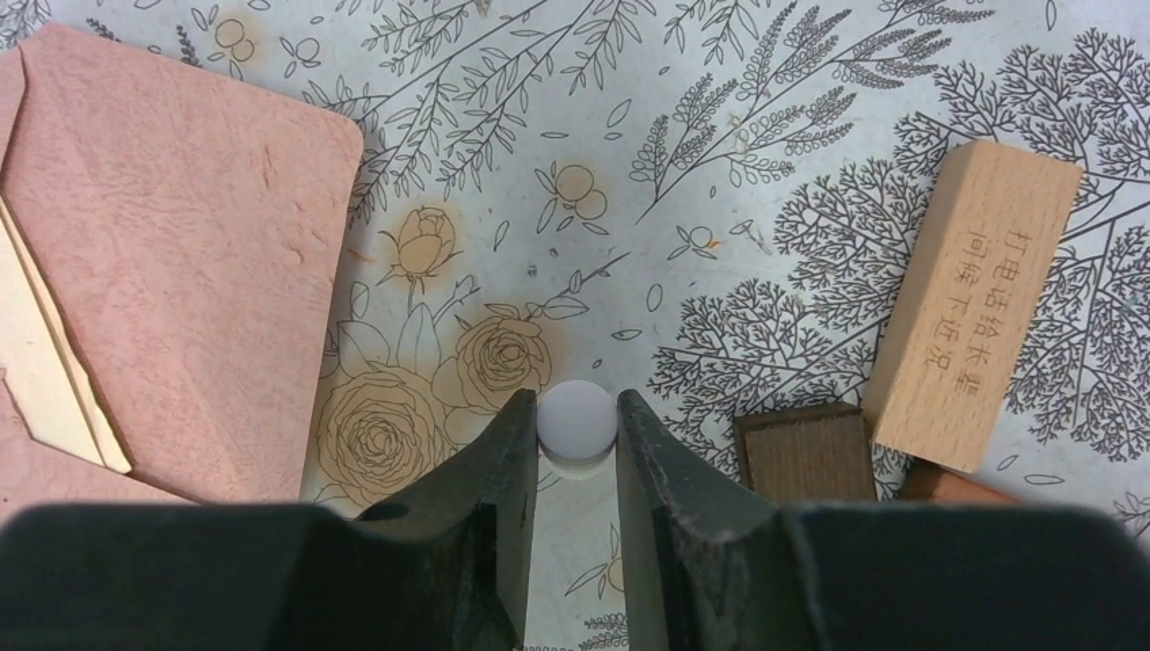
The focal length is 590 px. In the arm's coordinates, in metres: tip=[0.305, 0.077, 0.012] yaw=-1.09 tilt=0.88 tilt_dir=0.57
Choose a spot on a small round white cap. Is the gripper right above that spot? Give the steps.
Small round white cap: at (577, 419)
Spot straight below the gripper: (577, 404)
Offset right in the picture ≈ 0.001 m
Offset up in the picture ≈ -0.002 m
Picture right, in the arm's axes = (cos(yaw), sin(yaw)) = (cos(-1.09), sin(-1.09)) = (0.462, -0.887)
Picture up, in the arm's axes = (-sin(yaw), cos(yaw)) = (0.887, 0.462)
Move = offset right × picture right + offset up × picture up = 0.001 × (0.462, -0.887) + (-0.002) × (0.887, 0.462) = (-0.001, -0.002) m
New position = tip + move = (0.305, 0.077) + (-0.001, -0.002) = (0.304, 0.075) m
Length of the move = √((-0.001)² + (-0.002)²) = 0.002 m
Lined up (within 0.02 m)? 0.002 < 0.02, so yes
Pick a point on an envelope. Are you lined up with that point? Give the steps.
Envelope: at (178, 172)
Spot straight below the gripper: (577, 404)
Offset right in the picture ≈ -0.113 m
Offset up in the picture ≈ 0.063 m
Picture right, in the arm's axes = (cos(yaw), sin(yaw)) = (cos(-1.09), sin(-1.09)) = (0.462, -0.887)
Picture up, in the arm's axes = (-sin(yaw), cos(yaw)) = (0.887, 0.462)
Move = offset right × picture right + offset up × picture up = -0.113 × (0.462, -0.887) + 0.063 × (0.887, 0.462) = (0.004, 0.129) m
New position = tip + move = (0.305, 0.077) + (0.004, 0.129) = (0.309, 0.206) m
Length of the move = √(0.004² + 0.129²) = 0.129 m
Lined up (within 0.02 m)? 0.129 ≥ 0.02, so no
